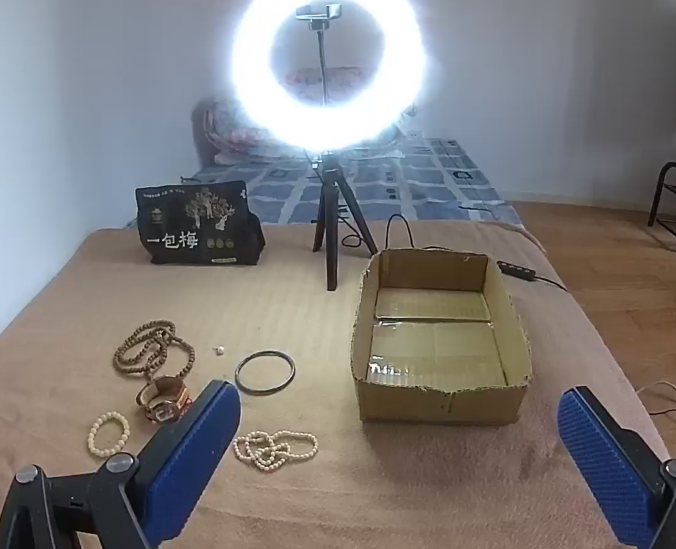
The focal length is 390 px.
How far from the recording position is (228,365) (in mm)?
447

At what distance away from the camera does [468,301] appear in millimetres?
519

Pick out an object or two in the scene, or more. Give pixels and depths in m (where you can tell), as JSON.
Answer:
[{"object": "open cardboard box", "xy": [442, 399], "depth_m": 0.317}, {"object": "tangled cream bead string", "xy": [276, 448]}, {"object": "dark bangle", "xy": [264, 372]}, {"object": "tiny white bead", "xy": [218, 350], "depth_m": 0.466}]

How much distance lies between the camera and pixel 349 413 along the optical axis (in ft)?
1.227

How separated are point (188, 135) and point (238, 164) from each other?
0.729 ft

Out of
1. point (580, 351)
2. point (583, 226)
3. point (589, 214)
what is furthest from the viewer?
point (589, 214)

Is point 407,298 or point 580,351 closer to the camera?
point 580,351

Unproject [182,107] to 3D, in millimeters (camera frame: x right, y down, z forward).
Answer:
(-552, -562, 1157)

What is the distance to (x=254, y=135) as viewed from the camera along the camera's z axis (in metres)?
1.288

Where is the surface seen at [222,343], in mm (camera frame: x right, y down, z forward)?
(-152, 89, 482)

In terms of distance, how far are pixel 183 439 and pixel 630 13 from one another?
2.285 m

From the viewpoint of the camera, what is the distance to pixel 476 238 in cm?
70.2

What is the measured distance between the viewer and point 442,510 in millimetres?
270

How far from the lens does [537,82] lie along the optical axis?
4.870 feet

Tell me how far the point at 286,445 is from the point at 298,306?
0.772ft

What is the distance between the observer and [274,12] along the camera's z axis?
1.464ft

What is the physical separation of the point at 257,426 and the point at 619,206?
221.4 centimetres

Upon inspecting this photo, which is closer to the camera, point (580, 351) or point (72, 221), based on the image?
point (580, 351)
